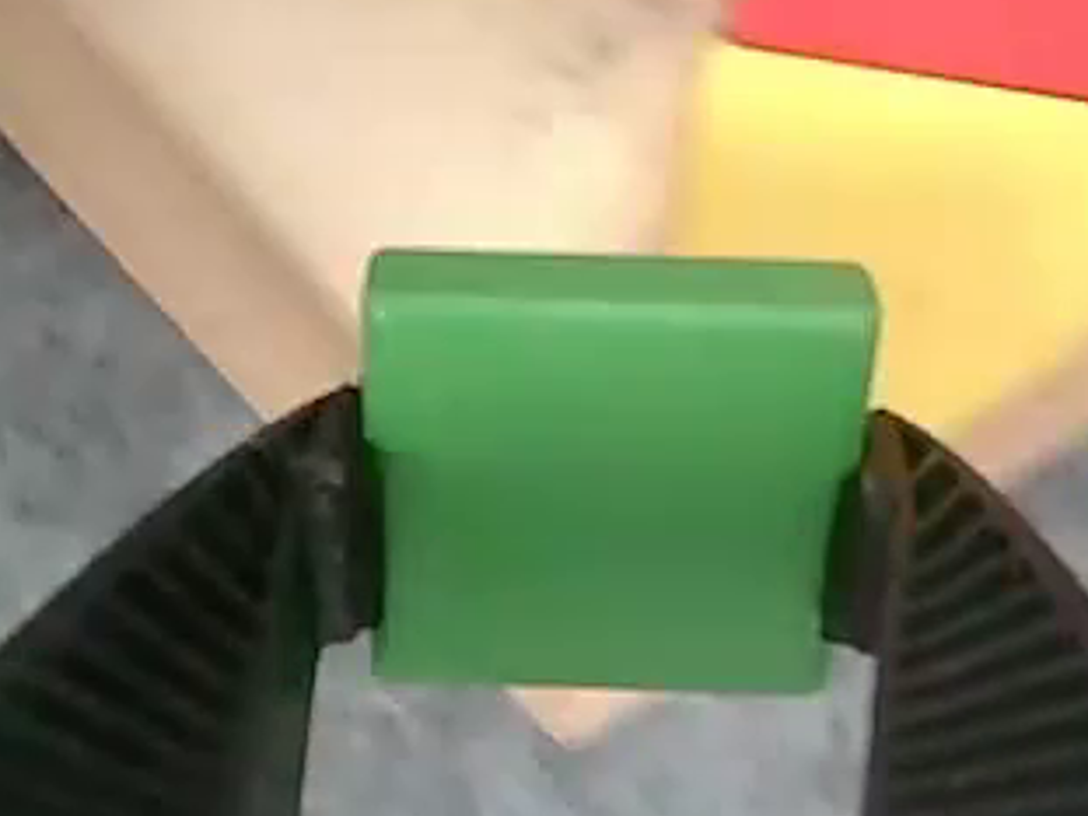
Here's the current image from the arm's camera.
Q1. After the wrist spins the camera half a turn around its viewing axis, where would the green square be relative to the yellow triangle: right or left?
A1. right

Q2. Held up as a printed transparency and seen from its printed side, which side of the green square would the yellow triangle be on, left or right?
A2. right

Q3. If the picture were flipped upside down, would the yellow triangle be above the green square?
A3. no

